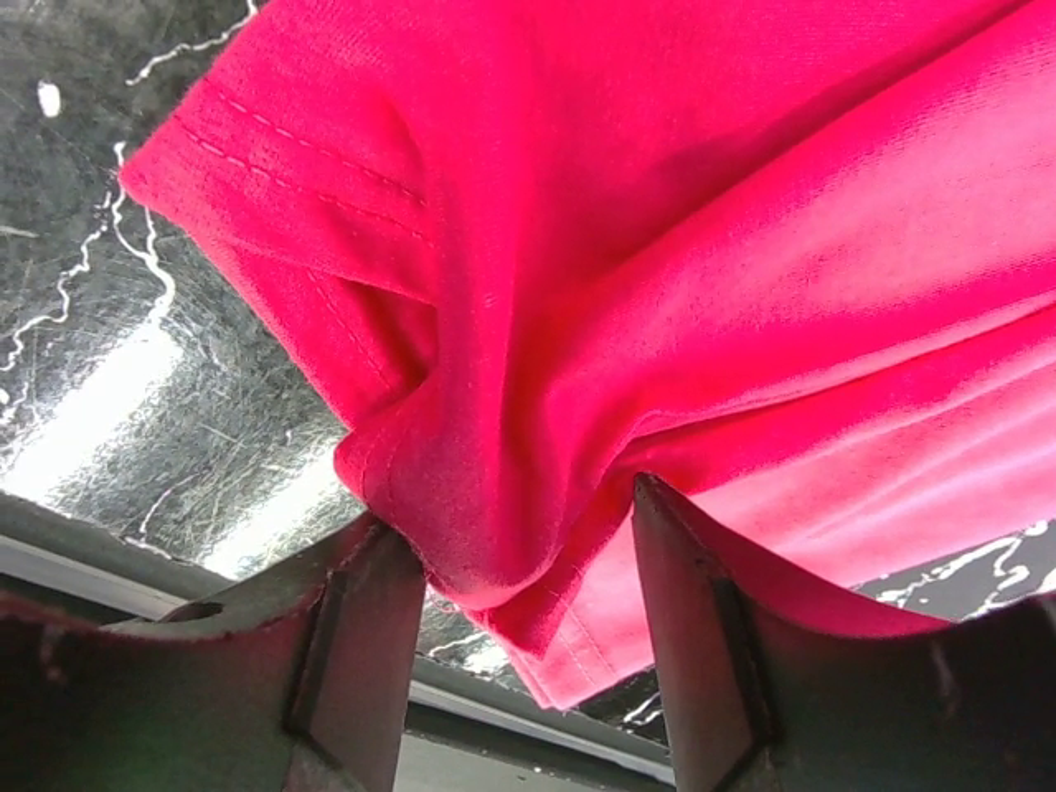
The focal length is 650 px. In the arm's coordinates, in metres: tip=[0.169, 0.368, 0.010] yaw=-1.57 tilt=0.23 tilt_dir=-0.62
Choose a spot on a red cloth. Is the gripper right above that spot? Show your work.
Red cloth: at (728, 248)
Spot straight below the gripper: (526, 484)
Error right in the picture ~ 0.033 m
Error up in the picture ~ 0.062 m
Picture right, in the arm's axes = (cos(yaw), sin(yaw)) = (cos(-1.57), sin(-1.57)) = (0.001, -1.000)
Picture up, in the arm's axes = (-sin(yaw), cos(yaw)) = (1.000, 0.001)
Move = error right * picture right + error up * picture up = 0.033 * (0.001, -1.000) + 0.062 * (1.000, 0.001) = (0.062, -0.033) m
Goal = tip + move = (0.169, 0.368) + (0.062, -0.033) = (0.231, 0.335) m
Length of the move = sqrt(0.062**2 + (-0.033)**2) = 0.070 m
Lined up (within 0.02 m)? 0.070 >= 0.02, so no
